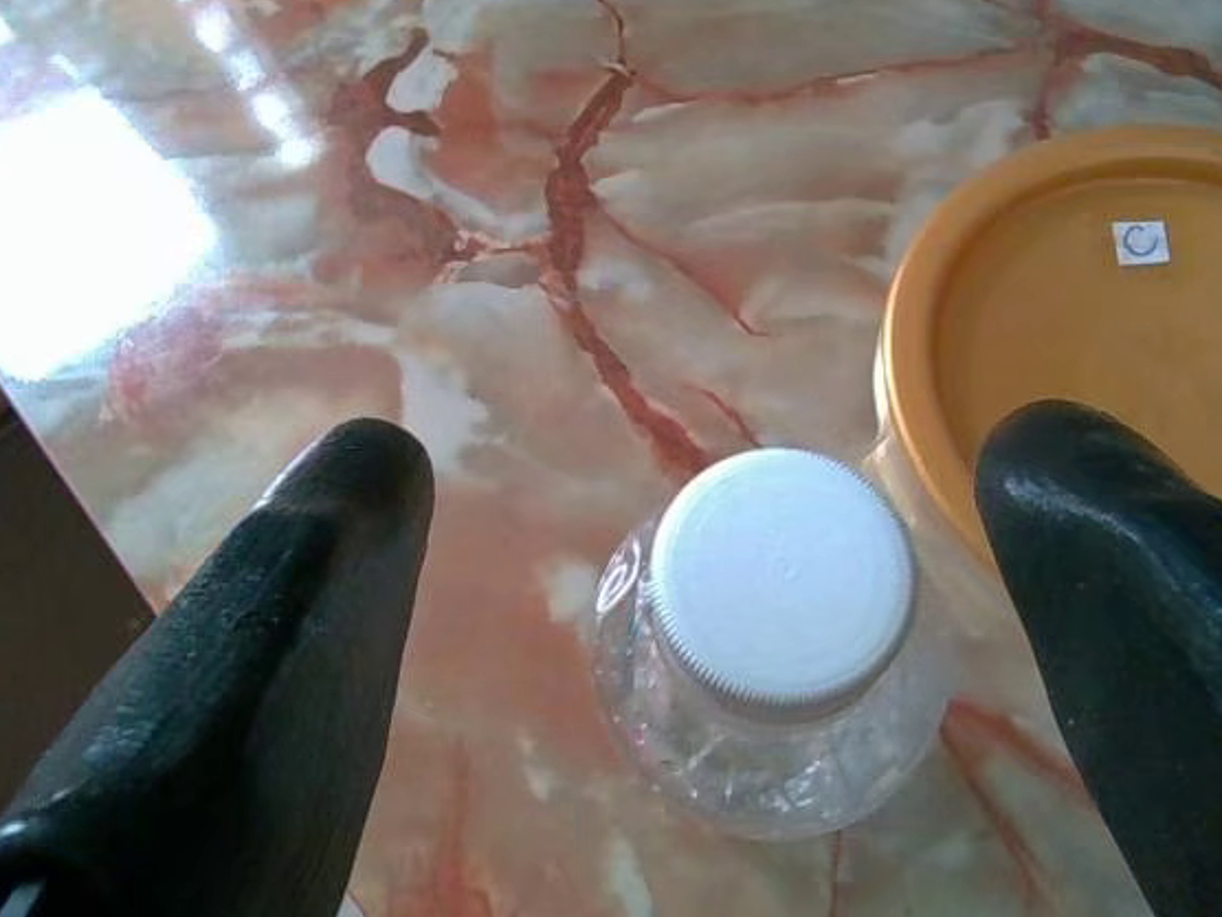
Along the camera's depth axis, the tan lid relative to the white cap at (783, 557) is farther.
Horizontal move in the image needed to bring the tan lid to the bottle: left.
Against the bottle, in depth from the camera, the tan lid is farther.
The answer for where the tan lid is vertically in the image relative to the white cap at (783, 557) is up.
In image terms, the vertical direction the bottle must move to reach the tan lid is up.
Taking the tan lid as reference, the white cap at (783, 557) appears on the left side in the photo.
